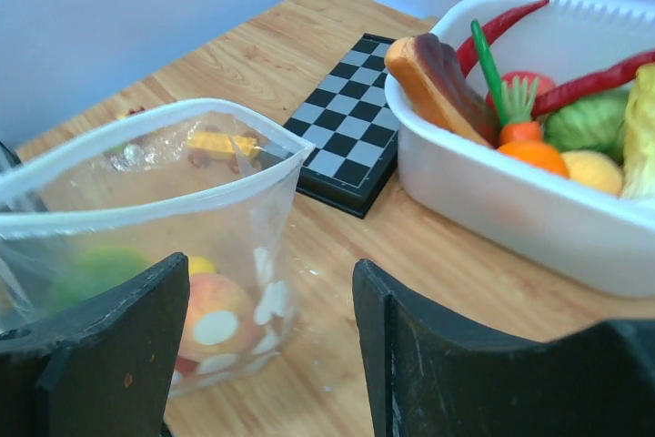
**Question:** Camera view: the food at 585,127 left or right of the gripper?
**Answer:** right

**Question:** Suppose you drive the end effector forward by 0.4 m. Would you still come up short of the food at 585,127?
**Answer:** no

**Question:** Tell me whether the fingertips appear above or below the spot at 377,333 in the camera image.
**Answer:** above

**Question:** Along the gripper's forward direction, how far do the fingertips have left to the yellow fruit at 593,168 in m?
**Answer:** about 0.20 m

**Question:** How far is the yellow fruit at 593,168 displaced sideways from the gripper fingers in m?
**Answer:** right by 0.31 m

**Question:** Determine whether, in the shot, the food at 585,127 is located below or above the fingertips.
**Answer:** above

